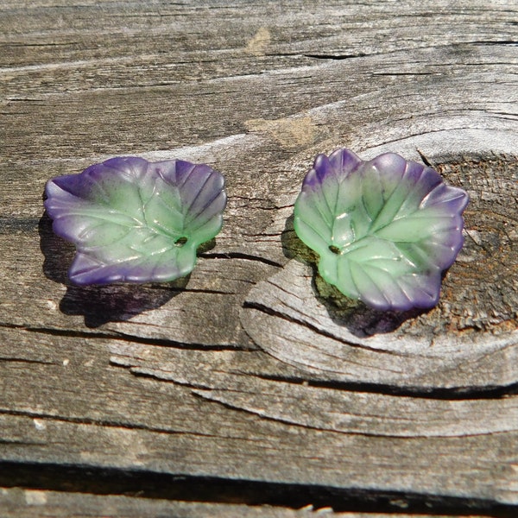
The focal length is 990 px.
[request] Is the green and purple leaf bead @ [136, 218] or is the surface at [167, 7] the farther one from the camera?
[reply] the surface at [167, 7]
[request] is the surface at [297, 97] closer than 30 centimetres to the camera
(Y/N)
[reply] Y
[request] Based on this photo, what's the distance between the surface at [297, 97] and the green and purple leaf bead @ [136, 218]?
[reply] 3.1 centimetres
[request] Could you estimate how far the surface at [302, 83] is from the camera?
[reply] 14.2 centimetres
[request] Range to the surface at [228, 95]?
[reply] 14.1 centimetres
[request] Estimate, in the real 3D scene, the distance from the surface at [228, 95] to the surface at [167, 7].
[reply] 2.1 centimetres
